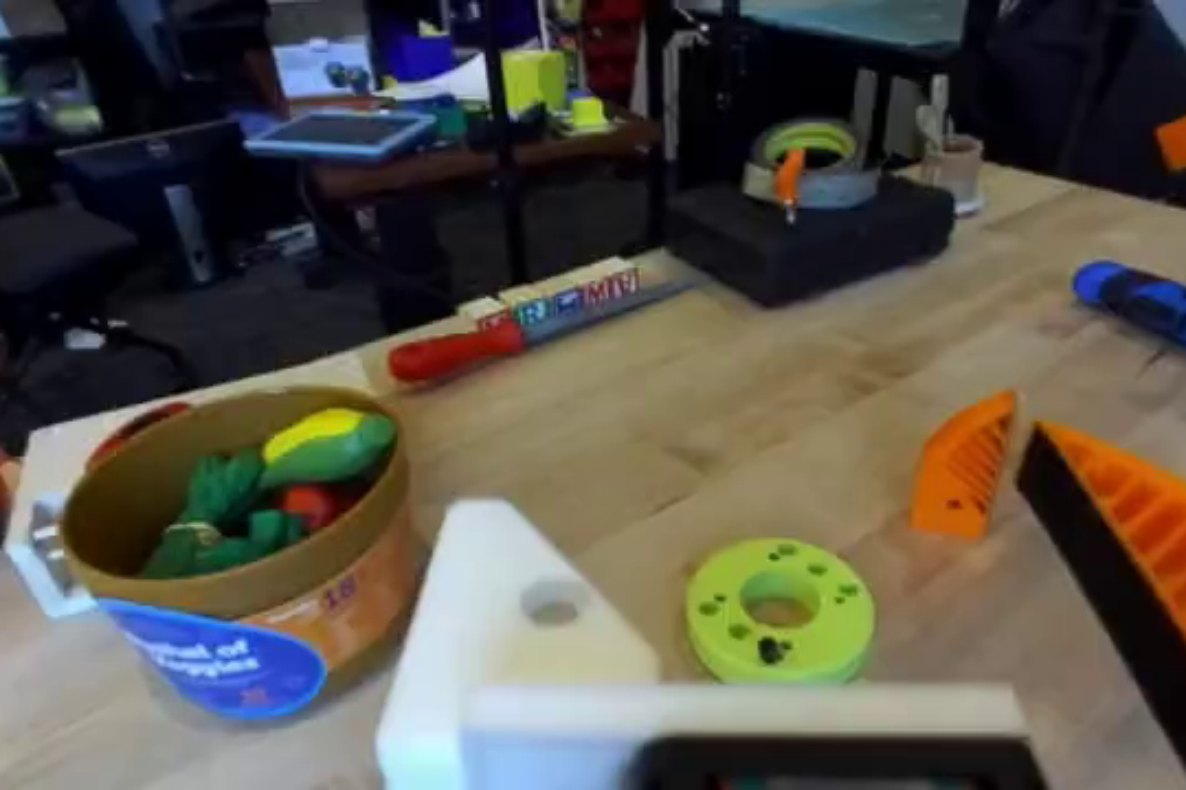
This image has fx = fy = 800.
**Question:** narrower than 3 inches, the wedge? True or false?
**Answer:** True.

